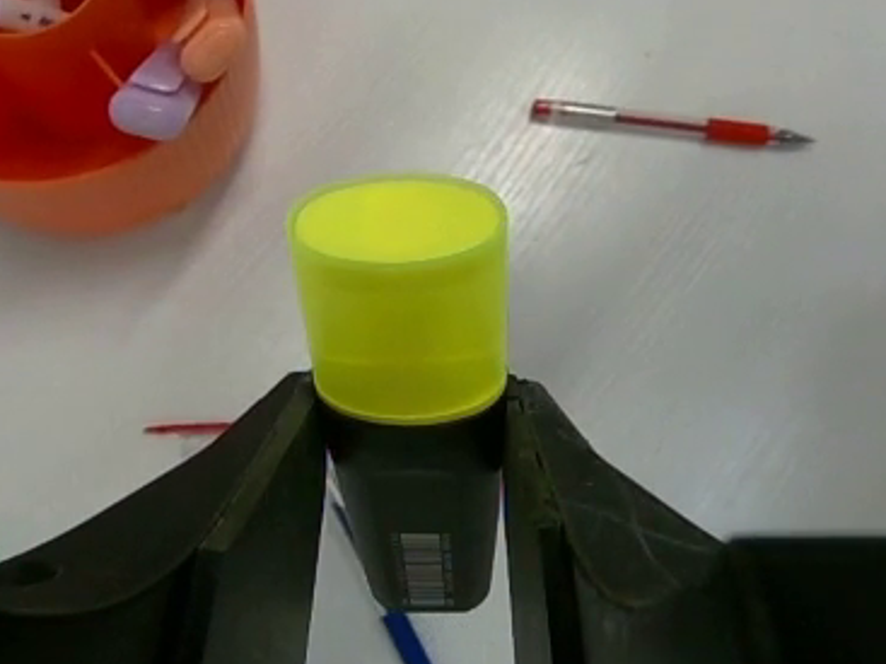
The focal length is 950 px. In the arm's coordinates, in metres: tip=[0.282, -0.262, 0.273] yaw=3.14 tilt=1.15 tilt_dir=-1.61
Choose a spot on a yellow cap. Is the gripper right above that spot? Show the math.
Yellow cap: pixel (397, 254)
Spot straight below the gripper: (407, 398)
Offset right in the image ≈ -0.004 m
Offset up in the image ≈ 0.009 m
Image right, in the arm's axes = (cos(yaw), sin(yaw)) = (cos(3.14), sin(3.14)) = (-1.000, 0.002)
Image up, in the arm's axes = (-sin(yaw), cos(yaw)) = (-0.002, -1.000)
Move = offset right · image right + offset up · image up = -0.004 · (-1.000, 0.002) + 0.009 · (-0.002, -1.000) = (0.004, -0.009) m
Target = tip + move = (0.282, -0.262) + (0.004, -0.009) = (0.286, -0.271) m
Distance to move = √(0.004² + (-0.009)²) = 0.010 m
Lined up (within 0.02 m)? 0.010 < 0.02, so yes
